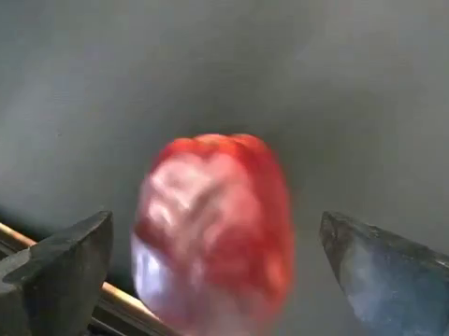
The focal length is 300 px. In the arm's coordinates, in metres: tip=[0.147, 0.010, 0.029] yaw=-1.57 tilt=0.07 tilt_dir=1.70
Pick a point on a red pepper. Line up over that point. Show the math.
Red pepper: pixel (214, 229)
Where the gripper would land: (219, 218)
Gap right in the image ≈ -0.001 m
Gap up in the image ≈ -0.004 m
Image right, in the arm's axes = (cos(yaw), sin(yaw)) = (cos(-1.57), sin(-1.57)) = (0.001, -1.000)
Image up, in the arm's axes = (-sin(yaw), cos(yaw)) = (1.000, 0.001)
Move = gap right × image right + gap up × image up = -0.001 × (0.001, -1.000) + (-0.004) × (1.000, 0.001) = (-0.004, 0.001) m
New position = tip + move = (0.147, 0.010) + (-0.004, 0.001) = (0.143, 0.011) m
Distance to move = √((-0.004)² + 0.001²) = 0.004 m
Lined up before moving (within 0.02 m)? 0.004 < 0.02, so yes
